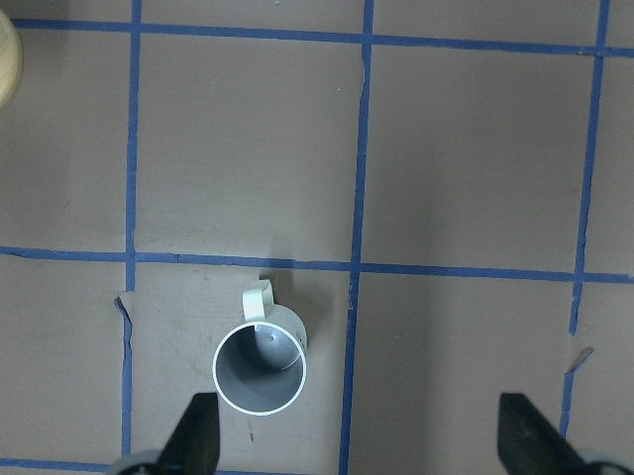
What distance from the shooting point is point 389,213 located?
489 mm

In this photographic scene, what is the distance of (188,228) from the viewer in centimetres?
48.9

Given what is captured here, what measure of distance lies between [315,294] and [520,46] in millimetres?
338

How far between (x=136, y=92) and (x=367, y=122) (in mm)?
243

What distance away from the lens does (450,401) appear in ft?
1.650

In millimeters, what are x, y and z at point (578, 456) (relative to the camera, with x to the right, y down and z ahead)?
(64, 54, 113)

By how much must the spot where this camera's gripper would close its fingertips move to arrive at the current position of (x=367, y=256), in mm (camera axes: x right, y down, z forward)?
(38, -39, 332)

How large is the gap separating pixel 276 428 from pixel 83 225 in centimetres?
30.4

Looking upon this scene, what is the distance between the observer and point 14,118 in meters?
0.481

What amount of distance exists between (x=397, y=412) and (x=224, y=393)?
203mm

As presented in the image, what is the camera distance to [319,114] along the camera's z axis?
1.580 ft

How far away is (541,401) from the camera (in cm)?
50.3

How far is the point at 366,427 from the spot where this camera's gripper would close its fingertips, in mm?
378

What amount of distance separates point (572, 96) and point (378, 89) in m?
0.203

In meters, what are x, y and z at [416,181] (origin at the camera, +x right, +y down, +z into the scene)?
(0.103, -0.061, 0.486)

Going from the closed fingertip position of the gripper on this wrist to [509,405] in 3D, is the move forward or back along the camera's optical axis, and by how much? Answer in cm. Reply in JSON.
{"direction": "back", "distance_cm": 2.4}

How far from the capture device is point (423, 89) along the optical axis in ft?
1.575

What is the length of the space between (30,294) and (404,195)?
1.363ft

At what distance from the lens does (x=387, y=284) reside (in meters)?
0.494

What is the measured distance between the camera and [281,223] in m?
0.489

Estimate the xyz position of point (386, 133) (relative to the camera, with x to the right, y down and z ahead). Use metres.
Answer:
(0.071, -0.112, 0.483)

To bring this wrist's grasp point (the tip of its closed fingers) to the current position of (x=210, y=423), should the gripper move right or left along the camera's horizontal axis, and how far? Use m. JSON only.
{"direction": "left", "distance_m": 0.045}
